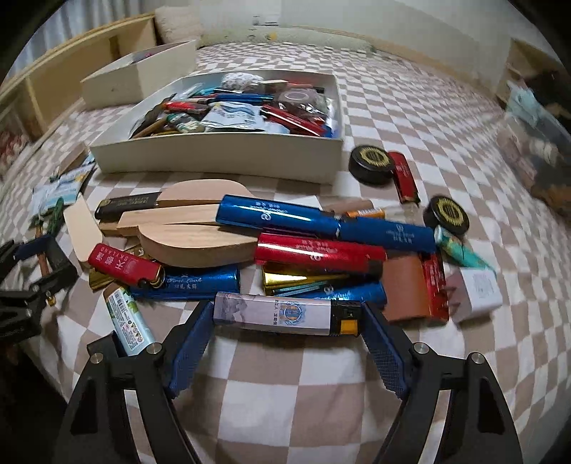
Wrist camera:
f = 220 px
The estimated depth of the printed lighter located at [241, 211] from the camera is 14 centimetres.
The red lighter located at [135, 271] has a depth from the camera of 12 centimetres.
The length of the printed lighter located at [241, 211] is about 8 centimetres.
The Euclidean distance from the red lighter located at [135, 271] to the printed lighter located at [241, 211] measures 8 centimetres.
